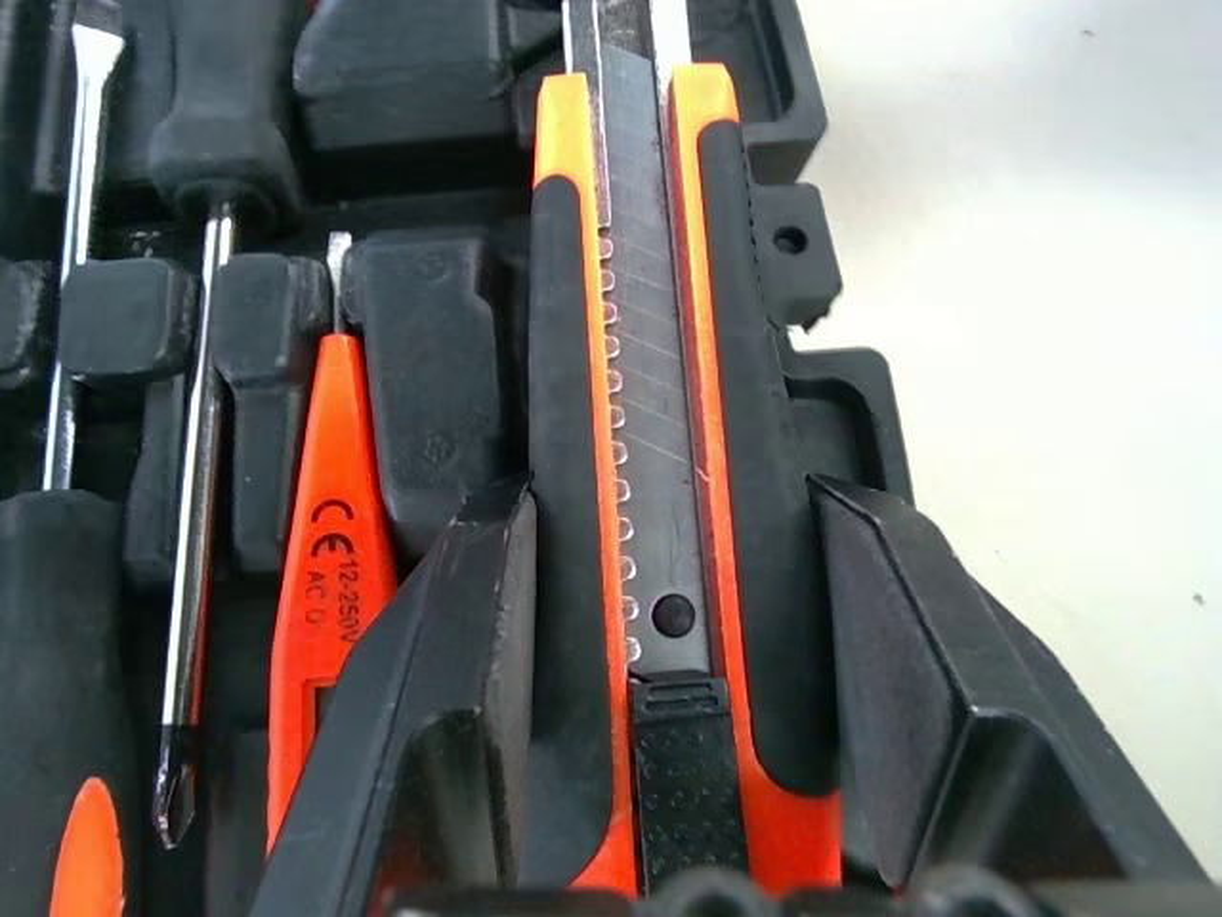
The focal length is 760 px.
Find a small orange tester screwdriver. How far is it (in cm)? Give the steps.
Position in the image: (340, 581)
Endpoints: (291, 540), (391, 554)
Apparent size = sqrt((391 - 291)^2 + (554 - 540)^2) = 101 px
Real size: about 1.3 cm
Distance from the camera = focal length * real size / apparent size = 760 * 1.3 / 101 = 9.8 cm
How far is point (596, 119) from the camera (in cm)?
10.5
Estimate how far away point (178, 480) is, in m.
0.105
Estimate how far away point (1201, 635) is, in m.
0.112
